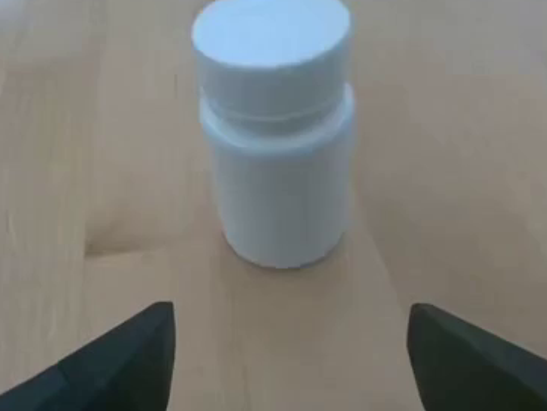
Question: Fingertips: closer than 10 centimetres to the bottle near (270, 32)? Write 1 for yes and 0 for no.
Answer: 1

